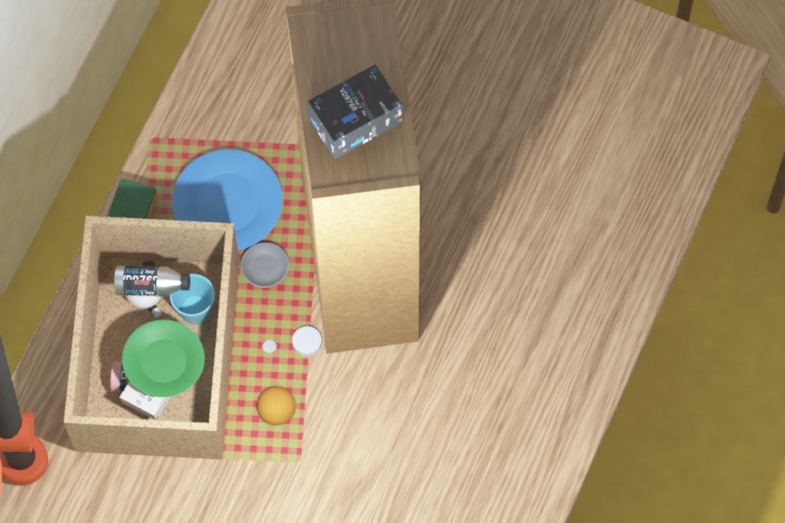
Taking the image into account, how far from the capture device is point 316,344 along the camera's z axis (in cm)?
480.9

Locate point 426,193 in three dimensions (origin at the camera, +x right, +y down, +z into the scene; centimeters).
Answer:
(6.2, -12.5, 493.2)

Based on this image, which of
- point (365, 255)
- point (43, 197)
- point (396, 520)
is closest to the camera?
point (365, 255)

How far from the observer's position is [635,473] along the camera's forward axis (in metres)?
5.369

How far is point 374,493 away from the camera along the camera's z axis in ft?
15.515

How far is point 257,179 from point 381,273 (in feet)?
1.749

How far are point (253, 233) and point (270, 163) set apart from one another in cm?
14.4

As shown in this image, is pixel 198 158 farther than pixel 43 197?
No

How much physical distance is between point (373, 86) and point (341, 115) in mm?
69

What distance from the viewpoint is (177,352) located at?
4726mm

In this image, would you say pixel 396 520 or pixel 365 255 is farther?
pixel 396 520

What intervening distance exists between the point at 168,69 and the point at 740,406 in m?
1.389

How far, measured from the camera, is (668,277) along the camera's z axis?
487.0cm

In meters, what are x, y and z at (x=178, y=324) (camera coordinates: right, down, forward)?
(-0.374, 0.111, 4.730)

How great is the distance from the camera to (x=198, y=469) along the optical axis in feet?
15.575

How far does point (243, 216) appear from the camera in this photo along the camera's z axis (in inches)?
193.41

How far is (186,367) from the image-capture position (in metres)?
4.717
